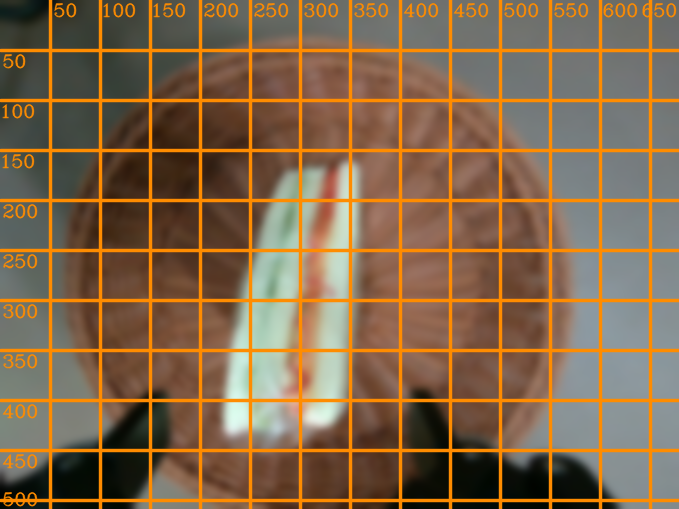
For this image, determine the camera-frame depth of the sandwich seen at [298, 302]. around 190mm
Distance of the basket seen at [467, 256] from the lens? around 261mm
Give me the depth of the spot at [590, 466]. around 297mm
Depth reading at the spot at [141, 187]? around 244mm
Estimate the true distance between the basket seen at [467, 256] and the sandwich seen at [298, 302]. around 124mm
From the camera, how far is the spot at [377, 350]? around 274mm
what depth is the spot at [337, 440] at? around 295mm
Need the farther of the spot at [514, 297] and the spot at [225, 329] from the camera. the spot at [225, 329]
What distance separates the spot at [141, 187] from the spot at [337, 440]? around 215mm
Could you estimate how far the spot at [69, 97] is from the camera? around 273mm
